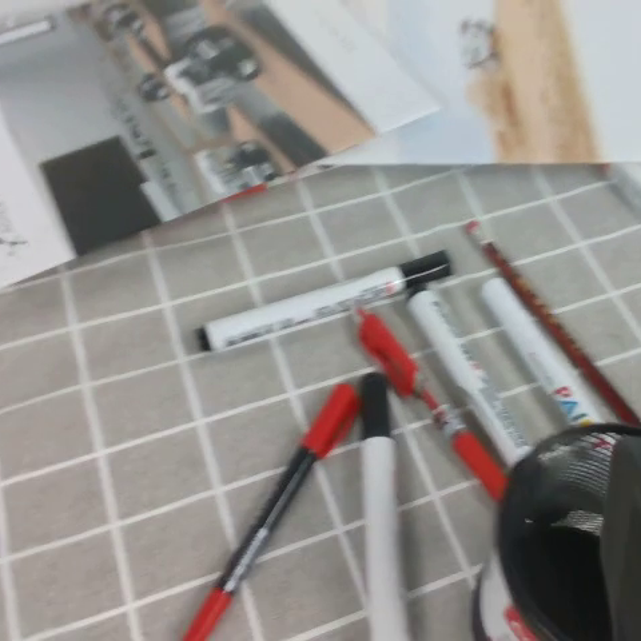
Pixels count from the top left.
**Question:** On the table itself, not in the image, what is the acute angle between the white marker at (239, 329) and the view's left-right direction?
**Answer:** Around 21°.

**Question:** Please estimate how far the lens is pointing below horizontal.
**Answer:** Around 55°.

